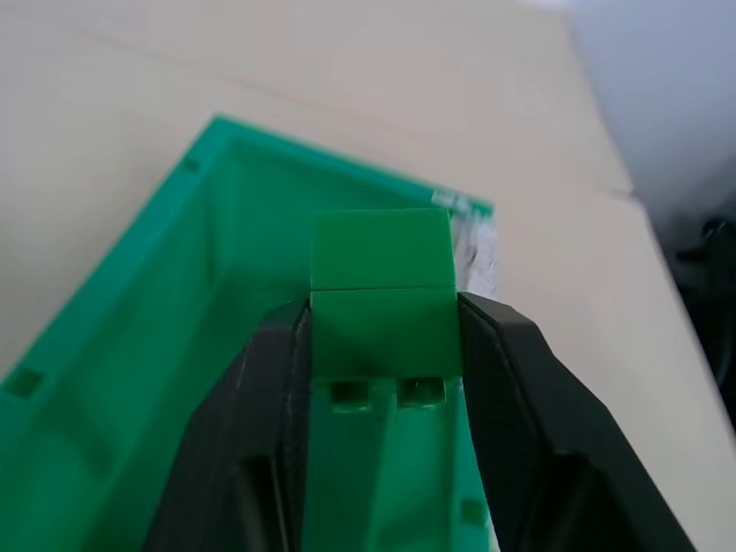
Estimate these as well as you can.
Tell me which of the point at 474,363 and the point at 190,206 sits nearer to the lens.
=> The point at 474,363.
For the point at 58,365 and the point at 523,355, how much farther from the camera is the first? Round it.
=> Around 0.04 metres.
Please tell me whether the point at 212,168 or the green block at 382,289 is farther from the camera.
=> The point at 212,168.
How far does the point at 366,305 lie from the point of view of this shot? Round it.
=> Around 0.09 metres.
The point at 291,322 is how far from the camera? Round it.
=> Around 0.08 metres.
